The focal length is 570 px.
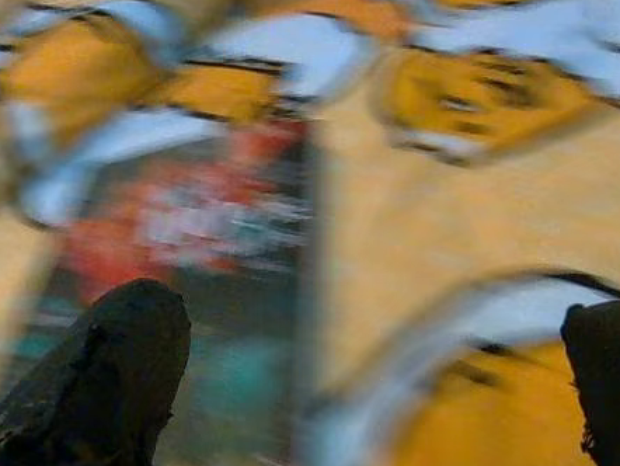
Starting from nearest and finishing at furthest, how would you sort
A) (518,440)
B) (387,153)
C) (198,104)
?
(518,440) < (387,153) < (198,104)

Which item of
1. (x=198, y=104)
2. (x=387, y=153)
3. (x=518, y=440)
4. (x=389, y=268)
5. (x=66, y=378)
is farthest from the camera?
(x=198, y=104)

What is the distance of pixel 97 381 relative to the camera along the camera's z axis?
0.070 meters

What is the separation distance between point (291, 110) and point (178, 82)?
90 millimetres

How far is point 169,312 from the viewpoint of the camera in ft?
0.313

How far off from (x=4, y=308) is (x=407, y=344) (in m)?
0.184

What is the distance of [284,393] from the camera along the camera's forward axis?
19.6cm

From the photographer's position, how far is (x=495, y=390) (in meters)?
0.189

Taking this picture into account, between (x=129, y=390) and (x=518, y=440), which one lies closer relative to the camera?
(x=129, y=390)

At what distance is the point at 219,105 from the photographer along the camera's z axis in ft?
1.176

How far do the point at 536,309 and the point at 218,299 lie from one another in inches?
4.98

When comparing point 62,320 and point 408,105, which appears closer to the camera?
point 62,320

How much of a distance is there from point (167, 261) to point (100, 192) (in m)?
0.079

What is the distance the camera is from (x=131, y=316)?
0.279 ft

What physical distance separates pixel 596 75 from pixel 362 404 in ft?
0.835

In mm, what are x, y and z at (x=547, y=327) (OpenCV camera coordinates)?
(87, 35, 204)

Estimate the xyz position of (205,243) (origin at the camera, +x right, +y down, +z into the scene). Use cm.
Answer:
(-4.8, 0.5, 26.2)

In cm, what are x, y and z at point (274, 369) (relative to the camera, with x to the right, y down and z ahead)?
(-1.3, 5.0, 20.5)

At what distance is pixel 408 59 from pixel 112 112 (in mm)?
186

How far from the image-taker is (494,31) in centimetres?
38.4

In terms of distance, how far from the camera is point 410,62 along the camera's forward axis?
0.361 m

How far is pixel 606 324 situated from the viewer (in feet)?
0.290

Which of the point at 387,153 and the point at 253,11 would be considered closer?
the point at 387,153
